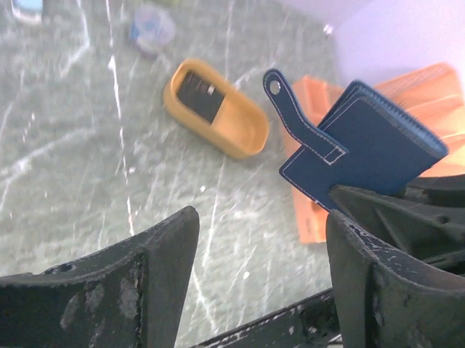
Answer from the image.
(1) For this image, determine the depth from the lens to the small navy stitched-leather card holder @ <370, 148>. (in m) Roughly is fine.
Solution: The camera is 0.22 meters from the small navy stitched-leather card holder @ <370, 148>.
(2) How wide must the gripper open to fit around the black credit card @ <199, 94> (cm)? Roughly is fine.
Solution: It measures about 7 centimeters.
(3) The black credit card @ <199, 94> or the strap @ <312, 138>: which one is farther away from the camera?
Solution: The black credit card, by depth.
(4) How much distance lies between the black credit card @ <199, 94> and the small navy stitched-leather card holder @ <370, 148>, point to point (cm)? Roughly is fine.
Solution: ~37 centimeters
